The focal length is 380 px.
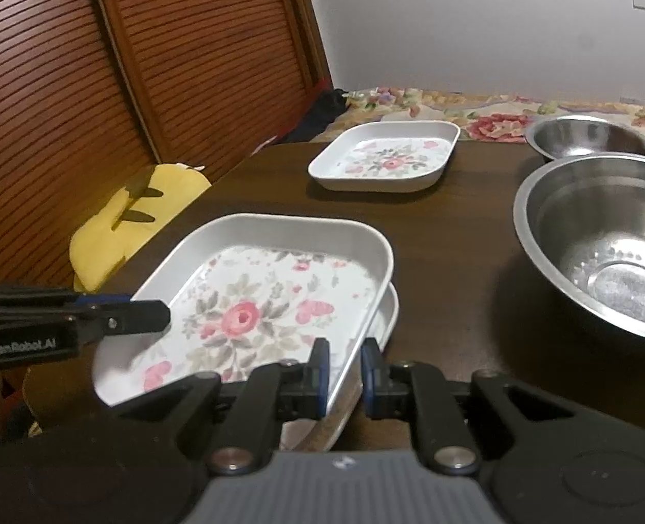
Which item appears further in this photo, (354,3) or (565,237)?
(354,3)

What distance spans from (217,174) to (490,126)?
2.706 feet

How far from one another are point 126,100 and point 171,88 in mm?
126

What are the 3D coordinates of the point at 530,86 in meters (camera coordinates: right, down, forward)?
(1.083, -0.934, 1.638)

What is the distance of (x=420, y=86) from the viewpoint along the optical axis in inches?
77.93

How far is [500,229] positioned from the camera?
0.264 m

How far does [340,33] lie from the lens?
2.004 metres

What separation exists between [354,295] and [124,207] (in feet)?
2.302

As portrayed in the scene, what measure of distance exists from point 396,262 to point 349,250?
0.296ft

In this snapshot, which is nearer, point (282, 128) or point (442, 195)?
point (442, 195)

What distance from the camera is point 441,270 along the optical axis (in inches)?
9.76

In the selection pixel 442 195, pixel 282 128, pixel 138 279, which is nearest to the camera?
pixel 442 195

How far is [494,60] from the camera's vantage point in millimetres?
1658

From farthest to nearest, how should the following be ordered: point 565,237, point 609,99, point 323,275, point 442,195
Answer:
point 609,99 → point 442,195 → point 565,237 → point 323,275

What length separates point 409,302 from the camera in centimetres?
23.5

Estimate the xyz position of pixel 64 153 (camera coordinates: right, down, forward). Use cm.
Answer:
(-56.6, -23.2, 66.5)

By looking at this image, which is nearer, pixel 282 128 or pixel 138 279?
pixel 138 279

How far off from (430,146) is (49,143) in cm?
75.4

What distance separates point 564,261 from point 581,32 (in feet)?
6.324

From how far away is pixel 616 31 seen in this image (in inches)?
46.20

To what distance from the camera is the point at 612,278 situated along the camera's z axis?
0.626 ft

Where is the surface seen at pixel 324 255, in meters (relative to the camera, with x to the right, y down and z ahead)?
(0.001, -0.004, 0.195)

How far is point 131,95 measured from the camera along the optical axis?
0.753 meters
